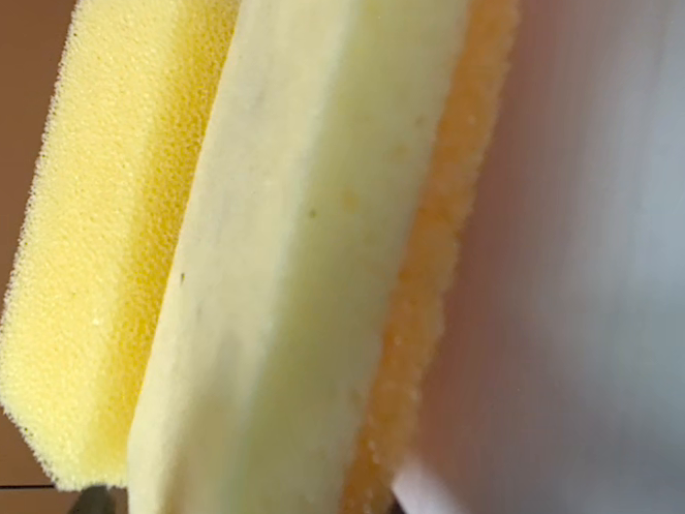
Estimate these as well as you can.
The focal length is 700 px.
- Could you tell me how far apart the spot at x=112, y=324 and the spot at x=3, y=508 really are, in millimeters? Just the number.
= 554
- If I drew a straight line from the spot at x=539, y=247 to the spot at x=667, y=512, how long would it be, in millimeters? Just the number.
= 31
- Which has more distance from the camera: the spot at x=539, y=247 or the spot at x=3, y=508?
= spot at x=3, y=508
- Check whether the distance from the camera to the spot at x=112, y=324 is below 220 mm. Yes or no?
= yes
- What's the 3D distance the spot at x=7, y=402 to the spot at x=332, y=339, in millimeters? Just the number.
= 142
